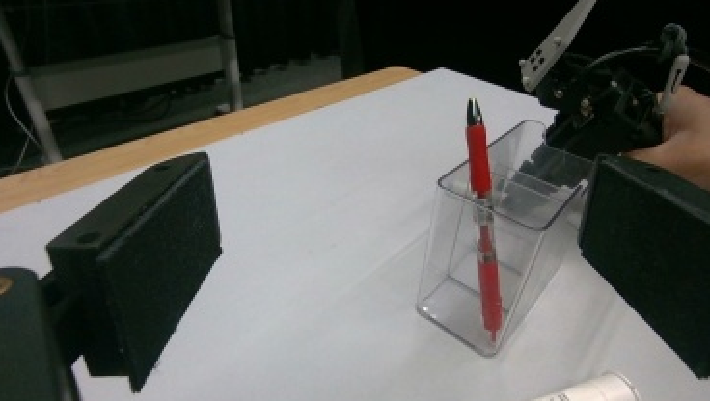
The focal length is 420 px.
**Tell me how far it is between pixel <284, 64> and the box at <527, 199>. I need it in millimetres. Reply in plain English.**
A string stretched from pixel <284, 64> to the box at <527, 199> would measure 2545 millimetres.

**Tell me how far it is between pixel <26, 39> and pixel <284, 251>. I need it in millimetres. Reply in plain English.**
A string stretched from pixel <26, 39> to pixel <284, 251> would measure 1823 millimetres.

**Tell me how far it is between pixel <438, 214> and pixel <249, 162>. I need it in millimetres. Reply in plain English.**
A string stretched from pixel <438, 214> to pixel <249, 162> would measure 261 millimetres.

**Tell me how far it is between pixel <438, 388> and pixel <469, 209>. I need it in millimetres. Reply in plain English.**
A string stretched from pixel <438, 388> to pixel <469, 209> would measure 107 millimetres.

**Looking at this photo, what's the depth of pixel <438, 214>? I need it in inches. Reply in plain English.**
Measured from the camera, pixel <438, 214> is 9.2 inches away.

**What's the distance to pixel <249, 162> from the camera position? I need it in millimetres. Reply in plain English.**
Looking through the camera, pixel <249, 162> is about 438 millimetres away.

